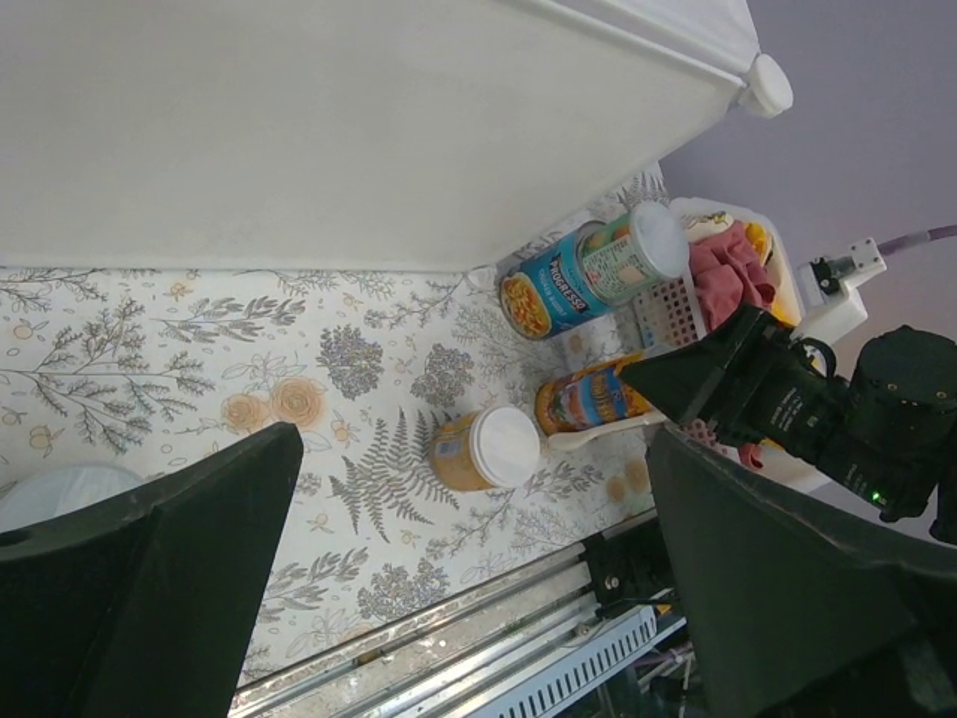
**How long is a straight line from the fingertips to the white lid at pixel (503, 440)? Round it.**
31 cm

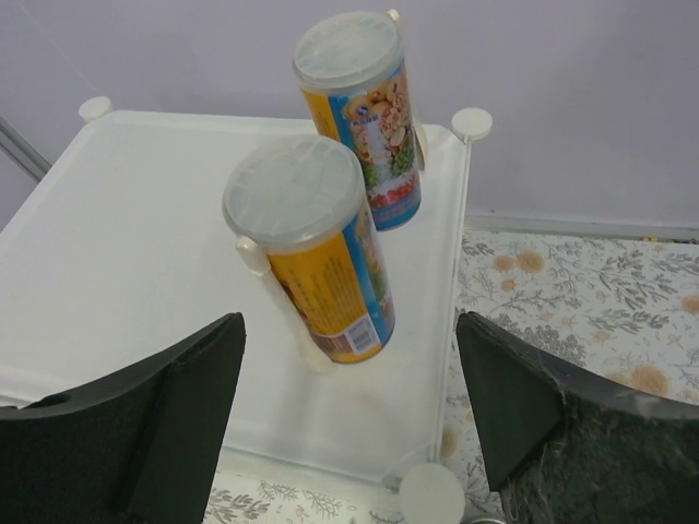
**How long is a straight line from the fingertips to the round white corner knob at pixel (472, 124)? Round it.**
29 cm

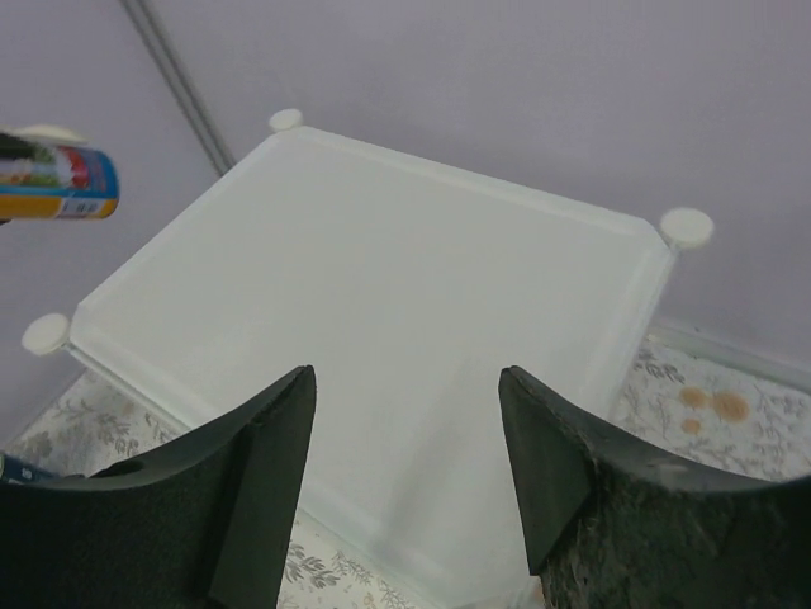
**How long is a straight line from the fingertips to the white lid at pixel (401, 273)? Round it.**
23 cm

